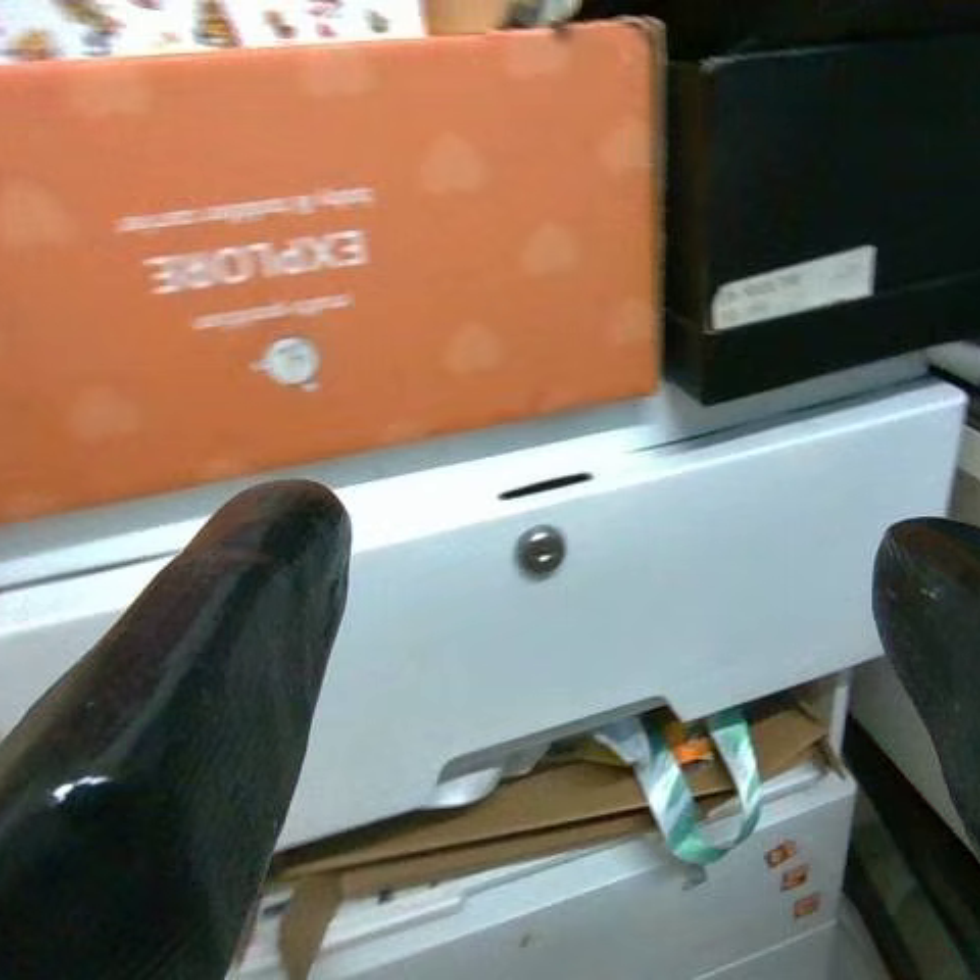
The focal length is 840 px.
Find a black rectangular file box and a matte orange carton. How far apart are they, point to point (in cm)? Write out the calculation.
Black rectangular file box: pixel (899, 184), depth: about 29.9 cm
Matte orange carton: pixel (288, 246), depth: about 25.5 cm
Offset across the image: about 20.8 cm
Depth offset = 29.9 - 25.5 = 4.4 cm
Distance = sqrt(offset across the image^2 + depth offset^2) = sqrt(20.8^2 + 4.4^2) = 21.3 cm
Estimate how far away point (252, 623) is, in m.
0.07
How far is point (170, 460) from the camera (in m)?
0.28
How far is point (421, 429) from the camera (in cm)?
30.4
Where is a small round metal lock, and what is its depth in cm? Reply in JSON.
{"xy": [542, 548], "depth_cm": 32.3}
